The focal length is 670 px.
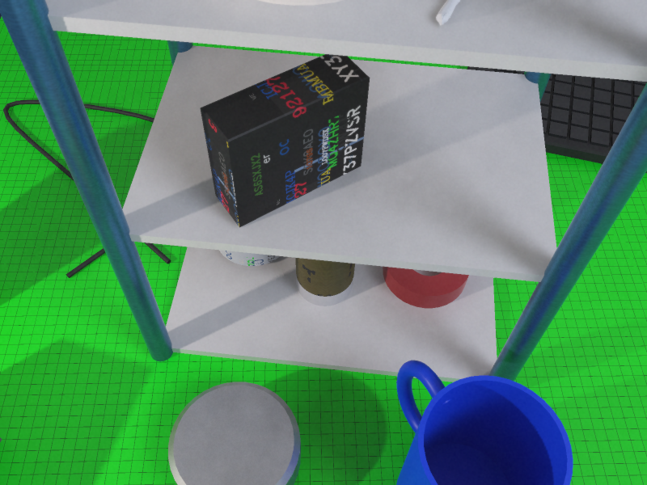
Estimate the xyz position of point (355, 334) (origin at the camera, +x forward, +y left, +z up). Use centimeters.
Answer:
(50.5, -2.4, -6.9)

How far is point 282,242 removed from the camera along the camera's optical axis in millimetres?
376

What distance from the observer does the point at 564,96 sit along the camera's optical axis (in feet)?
2.117

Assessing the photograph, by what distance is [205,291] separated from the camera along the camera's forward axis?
52.4 cm

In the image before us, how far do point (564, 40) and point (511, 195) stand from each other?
0.153 metres

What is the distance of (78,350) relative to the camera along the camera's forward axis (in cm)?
50.1

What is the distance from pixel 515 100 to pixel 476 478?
254mm

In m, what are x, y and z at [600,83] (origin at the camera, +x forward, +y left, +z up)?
(0.657, -0.272, 0.156)

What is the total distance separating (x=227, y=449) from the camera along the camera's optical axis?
1.396 ft

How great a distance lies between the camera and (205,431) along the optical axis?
432mm

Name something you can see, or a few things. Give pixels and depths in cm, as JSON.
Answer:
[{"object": "mug", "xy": [481, 433], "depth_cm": 43.7}, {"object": "box", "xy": [286, 135], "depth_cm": 34.5}]

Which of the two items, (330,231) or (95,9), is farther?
(330,231)

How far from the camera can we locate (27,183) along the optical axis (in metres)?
0.591

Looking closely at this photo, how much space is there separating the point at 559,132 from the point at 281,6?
0.423 m

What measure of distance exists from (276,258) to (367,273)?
7.4 centimetres

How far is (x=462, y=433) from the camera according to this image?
1.460ft

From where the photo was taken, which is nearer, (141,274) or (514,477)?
(141,274)

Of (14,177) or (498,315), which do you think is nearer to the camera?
(498,315)
